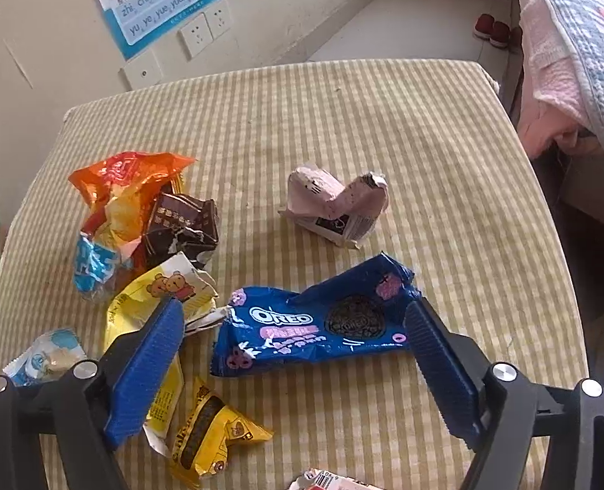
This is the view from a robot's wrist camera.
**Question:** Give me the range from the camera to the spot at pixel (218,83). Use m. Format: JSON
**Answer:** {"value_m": 0.355}

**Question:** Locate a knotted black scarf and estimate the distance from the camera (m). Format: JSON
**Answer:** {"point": null, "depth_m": null}

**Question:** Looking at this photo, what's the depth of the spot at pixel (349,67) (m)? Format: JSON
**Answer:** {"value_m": 0.338}

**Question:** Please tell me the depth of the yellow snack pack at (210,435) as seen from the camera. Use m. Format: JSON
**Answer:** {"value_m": 0.150}

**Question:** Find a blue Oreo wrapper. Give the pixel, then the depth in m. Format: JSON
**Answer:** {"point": [315, 328], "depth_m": 0.179}

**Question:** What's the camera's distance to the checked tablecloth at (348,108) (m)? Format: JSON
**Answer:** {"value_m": 0.305}

